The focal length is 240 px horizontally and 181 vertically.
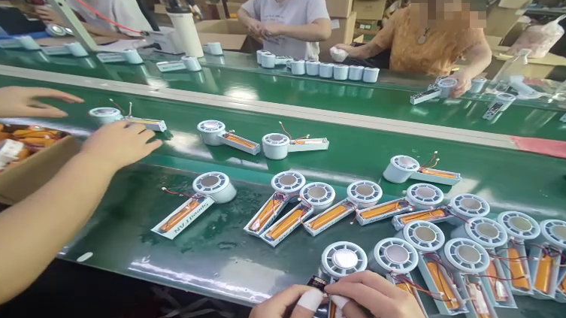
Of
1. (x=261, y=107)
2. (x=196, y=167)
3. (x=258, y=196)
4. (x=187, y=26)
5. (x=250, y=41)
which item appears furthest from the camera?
(x=250, y=41)

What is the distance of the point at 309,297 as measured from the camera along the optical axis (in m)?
0.228

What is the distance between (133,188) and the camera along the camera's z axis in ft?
1.708

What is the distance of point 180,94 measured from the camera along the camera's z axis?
89.3 centimetres

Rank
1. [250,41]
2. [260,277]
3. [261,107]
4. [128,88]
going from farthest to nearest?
1. [250,41]
2. [128,88]
3. [261,107]
4. [260,277]

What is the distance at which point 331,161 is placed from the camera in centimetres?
56.1

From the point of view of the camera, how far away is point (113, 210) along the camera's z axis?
47.7cm

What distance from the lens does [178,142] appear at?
174.7 centimetres

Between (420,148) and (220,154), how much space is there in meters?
0.512

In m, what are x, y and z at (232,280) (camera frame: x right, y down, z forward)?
(-0.070, 0.225, 0.324)

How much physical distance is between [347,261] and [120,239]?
0.366 metres

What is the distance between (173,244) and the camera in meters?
0.388

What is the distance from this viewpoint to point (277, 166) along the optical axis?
58.5 cm

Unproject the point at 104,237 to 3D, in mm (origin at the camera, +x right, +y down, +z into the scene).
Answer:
(-286, 172, 423)

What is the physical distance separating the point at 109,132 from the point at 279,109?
0.405m

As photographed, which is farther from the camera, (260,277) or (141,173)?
(141,173)

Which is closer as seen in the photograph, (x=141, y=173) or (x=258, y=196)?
(x=258, y=196)

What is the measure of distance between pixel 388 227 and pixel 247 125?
540 mm

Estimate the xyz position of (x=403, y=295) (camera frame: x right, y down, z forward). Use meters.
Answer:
(0.116, 0.175, 0.196)

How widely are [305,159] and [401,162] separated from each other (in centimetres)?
22.8

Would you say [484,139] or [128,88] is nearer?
[484,139]

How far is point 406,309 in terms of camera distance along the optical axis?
17.9 cm

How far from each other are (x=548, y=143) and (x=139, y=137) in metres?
1.013
